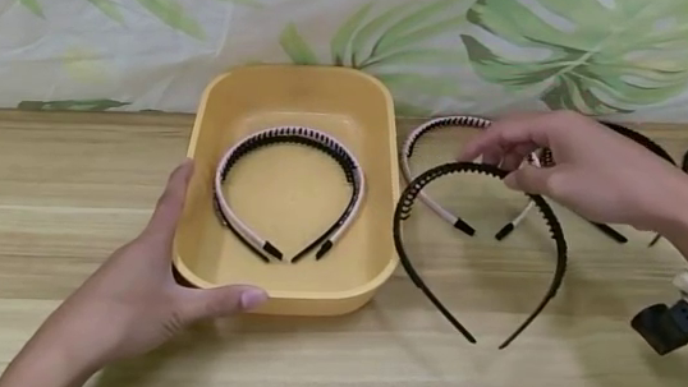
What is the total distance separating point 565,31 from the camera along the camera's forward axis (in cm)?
50.9

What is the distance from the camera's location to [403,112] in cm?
59.2

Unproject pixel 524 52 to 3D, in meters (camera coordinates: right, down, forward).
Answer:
(0.156, -0.136, 0.536)

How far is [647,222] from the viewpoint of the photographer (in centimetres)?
36.7

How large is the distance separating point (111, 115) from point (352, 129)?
235 millimetres

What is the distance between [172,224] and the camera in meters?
0.42

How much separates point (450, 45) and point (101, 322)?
1.223 feet

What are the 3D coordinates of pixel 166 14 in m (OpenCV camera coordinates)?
(-0.142, -0.159, 0.473)

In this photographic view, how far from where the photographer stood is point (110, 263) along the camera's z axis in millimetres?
392

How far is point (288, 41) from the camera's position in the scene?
508 mm

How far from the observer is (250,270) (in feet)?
1.58

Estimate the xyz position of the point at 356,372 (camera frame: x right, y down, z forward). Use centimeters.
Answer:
(0.8, 13.7, 45.2)

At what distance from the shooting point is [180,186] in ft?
1.44

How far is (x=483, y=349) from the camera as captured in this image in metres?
0.47
